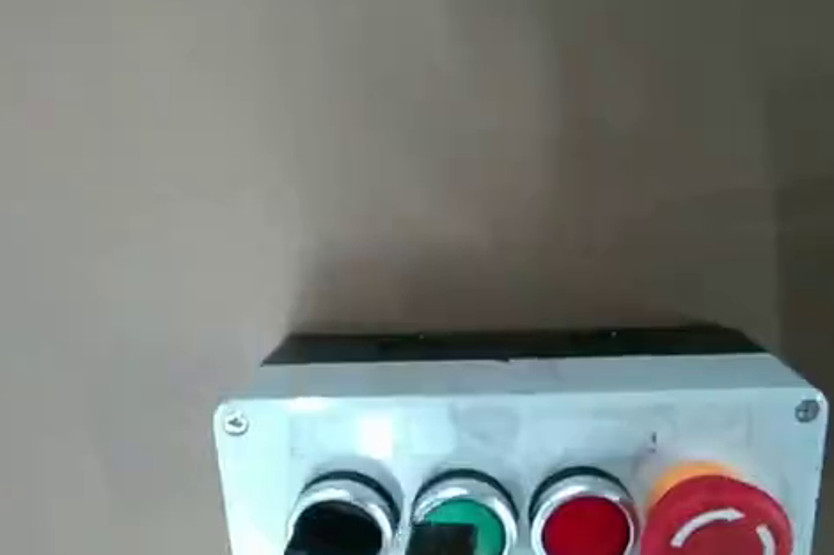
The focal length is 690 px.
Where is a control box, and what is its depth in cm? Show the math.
Position in the image: (629, 470)
Opposite edges: (221, 479), (823, 465)
Size in the image = √((823 − 221)² + (479 − 465)²) = 602 px
Physical size ≈ 16.9 cm
Distance = focal length × physical size ÷ size in the image = 690 × 16.9 ÷ 602 = 19.4 cm
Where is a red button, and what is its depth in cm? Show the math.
Position in the image: (715, 554)
Opposite edges: (641, 543), (792, 543)
Size in the image = 792 − 641 = 151 px
Physical size ≈ 3.8 cm
Distance = focal length × physical size ÷ size in the image = 690 × 3.8 ÷ 151 = 17.4 cm
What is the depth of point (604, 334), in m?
0.25
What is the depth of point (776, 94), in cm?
22.9
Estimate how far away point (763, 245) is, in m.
0.24
